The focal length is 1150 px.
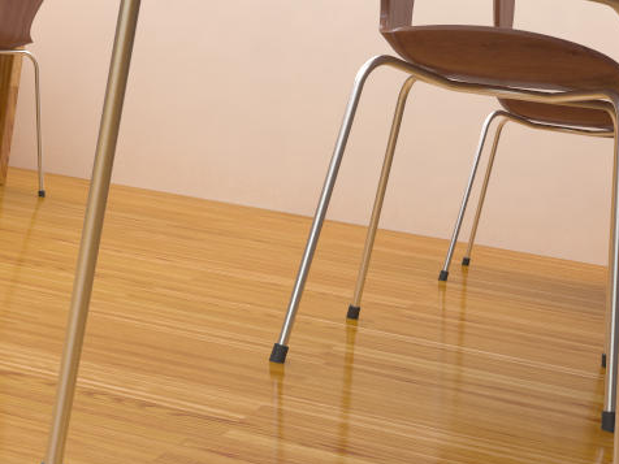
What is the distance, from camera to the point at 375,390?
48.7 inches

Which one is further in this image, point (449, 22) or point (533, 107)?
point (449, 22)

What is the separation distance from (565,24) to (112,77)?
2.89m

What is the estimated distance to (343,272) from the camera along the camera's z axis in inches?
89.0

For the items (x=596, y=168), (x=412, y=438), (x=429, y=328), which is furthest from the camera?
(x=596, y=168)

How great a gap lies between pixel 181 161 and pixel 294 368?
97.3 inches

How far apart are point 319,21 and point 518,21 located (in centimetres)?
60

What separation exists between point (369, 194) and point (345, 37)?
0.49 metres

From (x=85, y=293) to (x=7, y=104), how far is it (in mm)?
2399

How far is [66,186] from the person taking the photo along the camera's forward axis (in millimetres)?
3341

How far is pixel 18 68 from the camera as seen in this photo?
119 inches

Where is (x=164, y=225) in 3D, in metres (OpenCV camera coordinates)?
(-0.33, -0.02, 2.63)

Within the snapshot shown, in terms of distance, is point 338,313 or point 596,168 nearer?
point 338,313

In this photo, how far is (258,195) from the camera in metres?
3.64

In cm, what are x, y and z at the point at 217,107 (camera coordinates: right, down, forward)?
(-29, -40, 366)

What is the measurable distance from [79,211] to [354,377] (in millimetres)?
1516

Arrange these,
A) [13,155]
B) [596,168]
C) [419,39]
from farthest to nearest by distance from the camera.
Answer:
1. [13,155]
2. [596,168]
3. [419,39]

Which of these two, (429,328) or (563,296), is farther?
(563,296)

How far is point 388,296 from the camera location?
6.55 feet

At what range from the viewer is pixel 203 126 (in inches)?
145

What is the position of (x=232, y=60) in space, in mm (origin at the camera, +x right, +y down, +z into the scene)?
(-246, -546, 3637)

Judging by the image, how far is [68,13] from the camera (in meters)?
3.77

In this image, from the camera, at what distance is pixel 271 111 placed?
361cm
